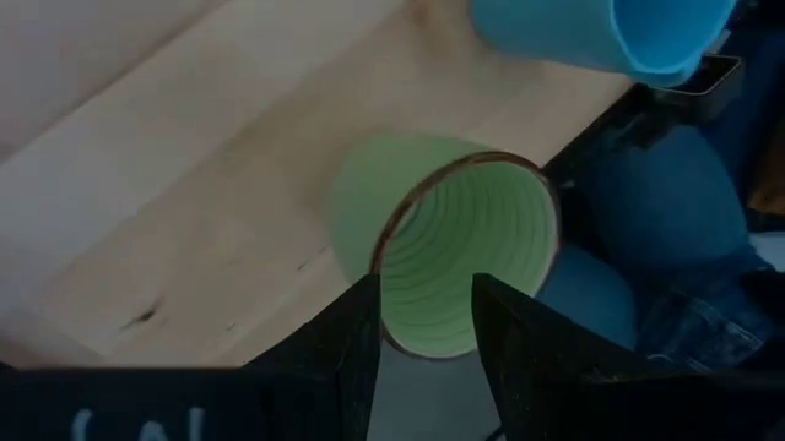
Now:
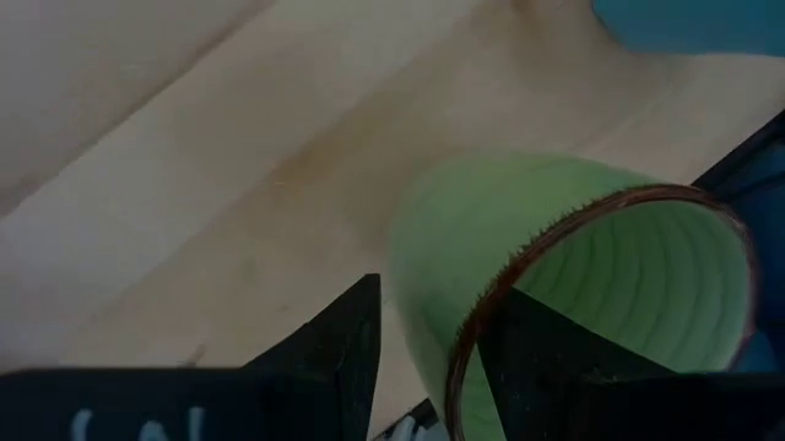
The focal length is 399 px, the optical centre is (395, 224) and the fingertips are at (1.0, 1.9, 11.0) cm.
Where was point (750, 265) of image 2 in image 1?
[554, 207]
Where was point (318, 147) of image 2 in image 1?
[258, 127]
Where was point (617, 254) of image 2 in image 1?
[476, 205]
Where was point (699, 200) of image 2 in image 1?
[521, 162]
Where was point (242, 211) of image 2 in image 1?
[195, 180]
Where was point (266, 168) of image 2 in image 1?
[214, 144]
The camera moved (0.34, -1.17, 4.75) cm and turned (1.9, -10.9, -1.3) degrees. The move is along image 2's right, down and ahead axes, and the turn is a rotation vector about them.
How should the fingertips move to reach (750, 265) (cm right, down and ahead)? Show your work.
In image 1: (554, 207)
Lens distortion: small
Without the rotation = (554, 207) rotated by (-1.9, 10.9, 1.3) degrees = (651, 224)
Shift in x = 651 − 750 = -99 px
Pixels from centre = 651 − 395 = 256 px
Depth = (focal length × move right − pixels from centre × move ahead) / shift = (399 × 0.34 − 256 × 4.75) / (-99) = (135.66 − 1216) / (-99) = -1080.34 / (-99) = 10.9 cm
Right of the camera = (x − centre x) × depth / focal length = (750 − 395) × 10.9 / 399 = 9.7 cm
Down from the camera = (y − centre y) × depth / focal length = (265 − 224) × 10.9 / 399 = 1.1 cm
From the fingertips = (right, down, depth) − fingertips = (9.7, 1.1, 10.9) − (1.0, 1.9, 11.0) = (8.7, -0.8, -0.1) cm
Is that point where the fingertips would close? no
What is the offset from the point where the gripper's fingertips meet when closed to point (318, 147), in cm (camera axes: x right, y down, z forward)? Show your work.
In image 1: (258, 127)
Lens distortion: small
Without the rotation = (258, 127) rotated by (-1.9, 10.9, 1.3) degrees = (341, 143)
Shift in x = 341 − 318 = 23 px
Pixels from centre = 341 − 395 = -54 px
Depth = (focal length × move right − pixels from centre × move ahead) / shift = (399 × 0.34 − (-54) × 4.75) / 23 = (135.66 − (-256.5)) / 23 = 392.16 / 23 = 17.1 cm
Right of the camera = (x − centre x) × depth / focal length = (318 − 395) × 17.1 / 399 = -3.3 cm
Down from the camera = (y − centre y) × depth / focal length = (147 − 224) × 17.1 / 399 = -3.3 cm
From the fingertips = (right, down, depth) − fingertips = (-3.3, -3.3, 17.1) − (1.0, 1.9, 11.0) = (-4.3, -5.2, 6.1) cm
Is that point where the fingertips would close? no
